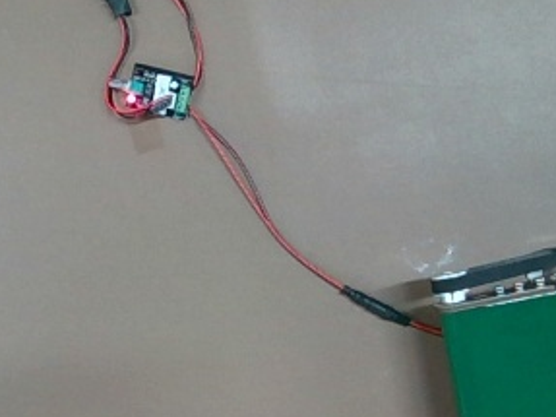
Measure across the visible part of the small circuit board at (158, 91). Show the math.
Physical size ≈ 5.1 cm
Edge pixels: (128, 85), (191, 98)
Size in the image = sqrt((191 - 128)^2 + (98 - 85)^2) = 64 px
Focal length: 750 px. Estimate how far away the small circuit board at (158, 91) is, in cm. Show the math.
Distance = focal length * physical size / size in the image = 750 * 5.1 / 64 = 59.8 cm
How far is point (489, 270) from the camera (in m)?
0.536
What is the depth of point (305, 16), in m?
0.587
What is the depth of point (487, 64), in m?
0.582
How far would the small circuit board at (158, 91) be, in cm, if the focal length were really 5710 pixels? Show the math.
Distance = focal length * physical size / size in the image = 5710 * 5.1 / 64 = 455.0 cm
